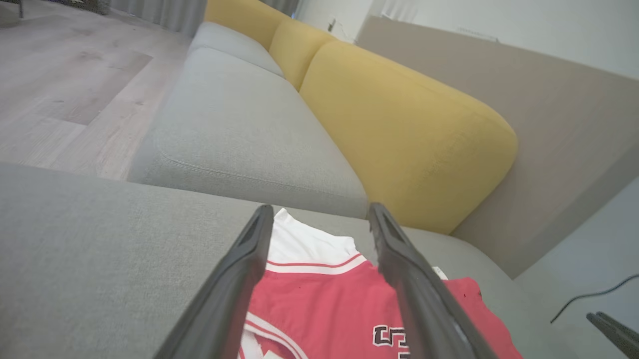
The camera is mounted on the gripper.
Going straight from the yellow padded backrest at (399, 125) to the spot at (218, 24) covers 230.9 cm.
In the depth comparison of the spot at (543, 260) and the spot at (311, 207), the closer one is the spot at (311, 207).
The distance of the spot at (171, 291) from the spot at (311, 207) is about 38.7 cm.
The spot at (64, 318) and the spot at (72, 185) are 17.9 cm apart.
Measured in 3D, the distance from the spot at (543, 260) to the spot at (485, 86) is 63.5 cm.
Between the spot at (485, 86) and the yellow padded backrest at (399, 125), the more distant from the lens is the spot at (485, 86).
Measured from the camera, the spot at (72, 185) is 27.8 cm away.
